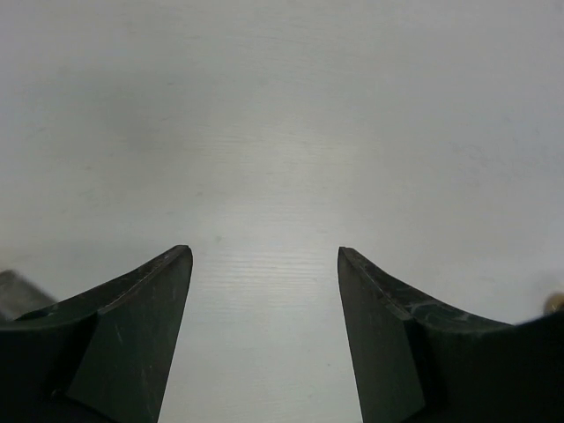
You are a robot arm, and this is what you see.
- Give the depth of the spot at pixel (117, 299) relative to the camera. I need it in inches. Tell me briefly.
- Around 3.4 inches.
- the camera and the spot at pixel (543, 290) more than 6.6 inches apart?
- Yes
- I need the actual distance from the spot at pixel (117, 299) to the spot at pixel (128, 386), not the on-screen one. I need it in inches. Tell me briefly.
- It comes to 0.9 inches.
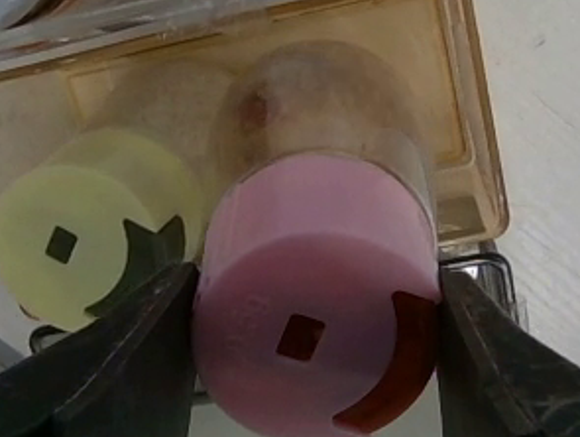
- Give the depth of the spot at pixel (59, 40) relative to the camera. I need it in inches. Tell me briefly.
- Around 9.2 inches.
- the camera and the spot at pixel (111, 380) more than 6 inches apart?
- No
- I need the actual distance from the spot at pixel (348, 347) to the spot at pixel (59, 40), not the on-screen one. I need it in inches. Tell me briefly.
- It comes to 5.7 inches.
